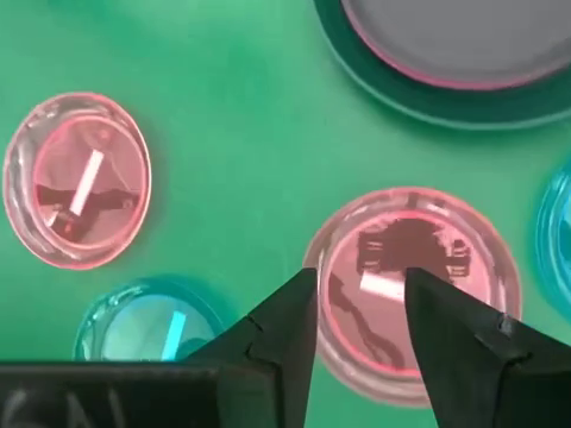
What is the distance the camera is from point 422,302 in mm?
87

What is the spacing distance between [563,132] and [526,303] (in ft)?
0.40

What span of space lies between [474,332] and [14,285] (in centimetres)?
45.8

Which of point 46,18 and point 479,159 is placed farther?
point 46,18

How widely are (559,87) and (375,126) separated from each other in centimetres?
12.5

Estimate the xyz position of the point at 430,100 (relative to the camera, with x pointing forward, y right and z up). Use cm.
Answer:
(25.6, 10.0, 7.8)

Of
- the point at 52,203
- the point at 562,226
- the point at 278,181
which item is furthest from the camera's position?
the point at 52,203

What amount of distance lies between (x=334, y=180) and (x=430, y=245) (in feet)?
0.29

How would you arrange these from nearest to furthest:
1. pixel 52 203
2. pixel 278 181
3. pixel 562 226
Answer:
pixel 562 226 < pixel 278 181 < pixel 52 203

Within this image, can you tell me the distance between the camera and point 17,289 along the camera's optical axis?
40.6cm

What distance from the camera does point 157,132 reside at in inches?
14.08

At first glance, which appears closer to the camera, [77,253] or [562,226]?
[562,226]

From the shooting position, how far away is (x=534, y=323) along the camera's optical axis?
25.3 cm

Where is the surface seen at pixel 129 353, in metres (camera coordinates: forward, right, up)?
(0.360, -0.140, -0.126)

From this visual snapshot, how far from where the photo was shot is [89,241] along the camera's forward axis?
376 mm

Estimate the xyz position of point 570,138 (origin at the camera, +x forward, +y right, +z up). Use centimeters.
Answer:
(24.7, 19.8, 5.3)

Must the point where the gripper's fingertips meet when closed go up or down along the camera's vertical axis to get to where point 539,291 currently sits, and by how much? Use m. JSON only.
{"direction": "down", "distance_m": 0.036}

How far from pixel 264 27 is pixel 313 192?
146mm

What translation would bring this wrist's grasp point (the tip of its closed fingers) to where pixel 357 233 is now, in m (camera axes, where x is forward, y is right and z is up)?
(0.188, 0.035, 0.004)

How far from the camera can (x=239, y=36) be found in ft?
1.09

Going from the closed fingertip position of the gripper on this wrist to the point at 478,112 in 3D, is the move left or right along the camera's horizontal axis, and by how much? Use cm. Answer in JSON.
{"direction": "right", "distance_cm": 10.7}

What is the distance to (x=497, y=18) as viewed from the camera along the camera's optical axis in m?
0.27

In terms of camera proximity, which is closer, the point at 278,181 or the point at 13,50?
the point at 278,181

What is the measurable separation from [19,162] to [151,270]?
18.6 centimetres

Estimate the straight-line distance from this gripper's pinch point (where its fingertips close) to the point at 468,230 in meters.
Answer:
0.20

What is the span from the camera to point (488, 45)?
266 millimetres

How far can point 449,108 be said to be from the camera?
251 millimetres
